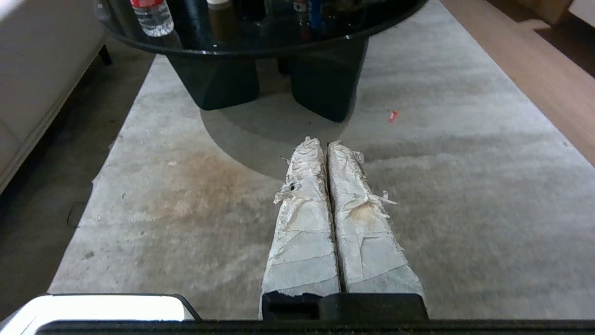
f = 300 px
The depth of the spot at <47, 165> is 98.4 cm.
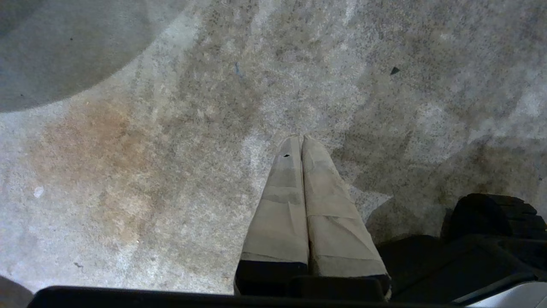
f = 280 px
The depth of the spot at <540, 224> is 37.3 cm.
